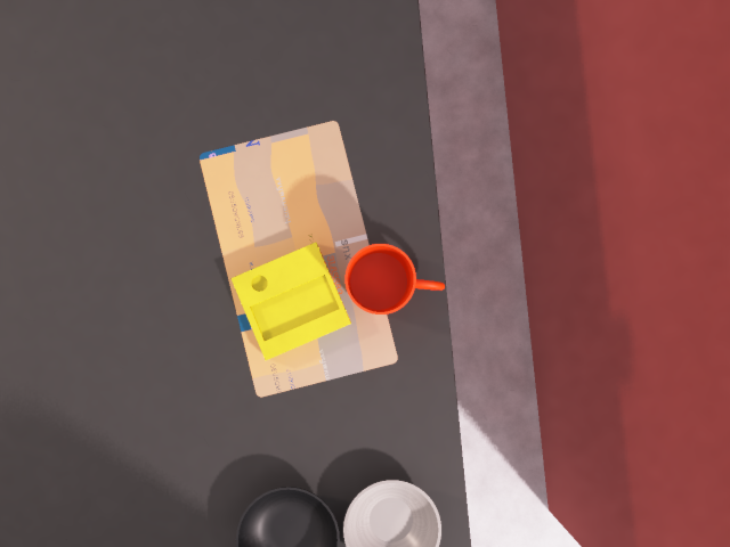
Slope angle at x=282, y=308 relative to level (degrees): 0
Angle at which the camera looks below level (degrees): 87
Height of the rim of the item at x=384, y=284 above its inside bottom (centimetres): 7.8
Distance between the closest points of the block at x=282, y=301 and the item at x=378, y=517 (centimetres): 20.3
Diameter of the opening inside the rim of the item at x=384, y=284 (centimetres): 8.3
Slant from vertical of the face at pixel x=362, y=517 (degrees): 49
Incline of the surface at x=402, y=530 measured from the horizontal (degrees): 1
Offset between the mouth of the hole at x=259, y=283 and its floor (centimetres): 0.9
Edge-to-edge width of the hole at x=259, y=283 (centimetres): 2.2
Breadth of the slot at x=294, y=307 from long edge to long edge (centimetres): 5.1
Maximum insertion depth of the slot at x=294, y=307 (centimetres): 0.9
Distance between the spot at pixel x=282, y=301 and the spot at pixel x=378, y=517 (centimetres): 32.2
